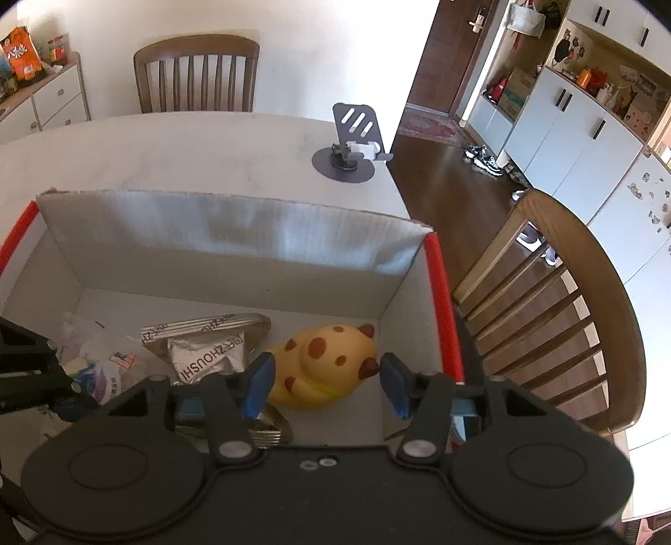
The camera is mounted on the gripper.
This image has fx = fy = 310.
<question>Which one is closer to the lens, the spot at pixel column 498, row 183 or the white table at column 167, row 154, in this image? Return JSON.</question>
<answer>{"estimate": "white table at column 167, row 154"}</answer>
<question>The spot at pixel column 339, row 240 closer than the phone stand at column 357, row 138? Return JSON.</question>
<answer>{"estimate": true}</answer>
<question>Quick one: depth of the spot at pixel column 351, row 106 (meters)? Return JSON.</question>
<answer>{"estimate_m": 0.330}</answer>
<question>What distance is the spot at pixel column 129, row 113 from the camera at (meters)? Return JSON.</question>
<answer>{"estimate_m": 0.907}</answer>
